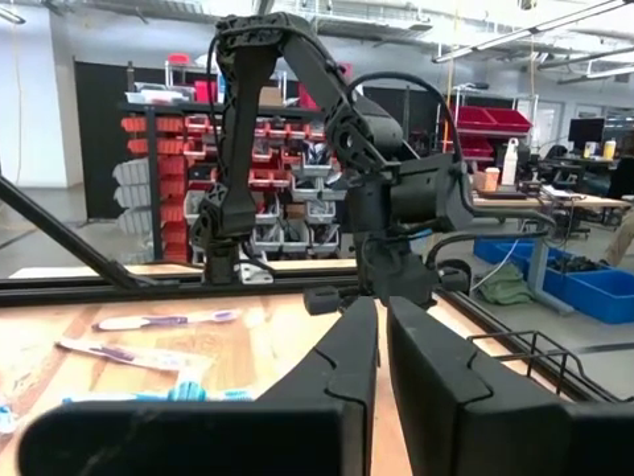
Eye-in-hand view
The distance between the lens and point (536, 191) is 2.7 m.
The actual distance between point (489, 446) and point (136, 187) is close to 2.9 m.
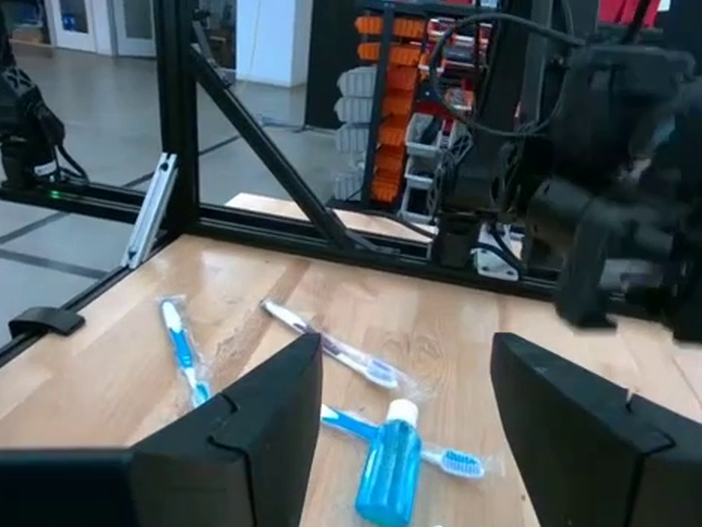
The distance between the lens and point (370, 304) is 0.5 m.
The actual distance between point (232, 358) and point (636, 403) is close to 0.4 m.
